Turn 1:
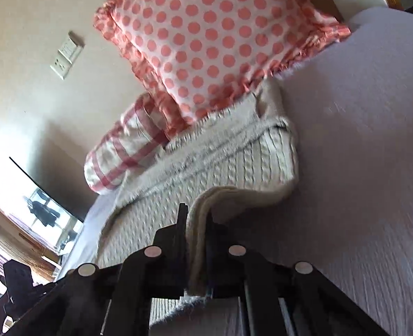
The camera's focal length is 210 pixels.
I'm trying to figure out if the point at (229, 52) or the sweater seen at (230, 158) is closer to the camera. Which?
The sweater seen at (230, 158) is closer.
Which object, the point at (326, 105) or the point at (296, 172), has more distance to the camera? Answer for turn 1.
The point at (326, 105) is further.
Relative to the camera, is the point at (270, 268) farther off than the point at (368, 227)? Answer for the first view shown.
no
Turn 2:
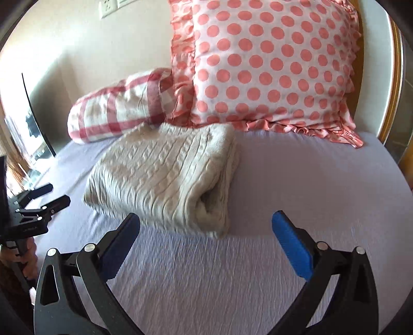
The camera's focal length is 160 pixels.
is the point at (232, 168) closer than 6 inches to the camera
no
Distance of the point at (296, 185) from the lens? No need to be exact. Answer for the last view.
The camera is 9 inches from the point at (296, 185).
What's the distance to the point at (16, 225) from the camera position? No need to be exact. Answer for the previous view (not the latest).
Looks like 81 inches.
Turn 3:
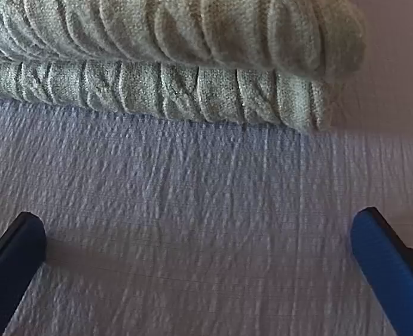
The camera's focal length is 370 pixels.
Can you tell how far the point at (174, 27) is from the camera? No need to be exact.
Roughly 3 inches.
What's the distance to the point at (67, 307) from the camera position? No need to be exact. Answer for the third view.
Depth: 4 inches.
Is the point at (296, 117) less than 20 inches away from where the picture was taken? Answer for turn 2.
yes
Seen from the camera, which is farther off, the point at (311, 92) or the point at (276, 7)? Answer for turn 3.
The point at (311, 92) is further.
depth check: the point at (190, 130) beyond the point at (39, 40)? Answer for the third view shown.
yes
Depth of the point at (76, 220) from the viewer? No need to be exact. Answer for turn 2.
Roughly 8 inches.
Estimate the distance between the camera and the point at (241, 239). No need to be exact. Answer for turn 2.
I'd say 7 inches.
